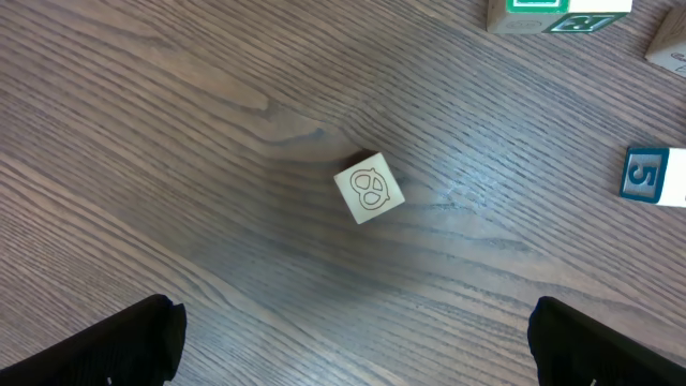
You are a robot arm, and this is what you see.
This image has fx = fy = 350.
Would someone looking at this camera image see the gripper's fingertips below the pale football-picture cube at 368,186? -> yes
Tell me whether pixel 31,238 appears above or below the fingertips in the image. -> above
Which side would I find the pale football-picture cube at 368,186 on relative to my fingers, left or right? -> right
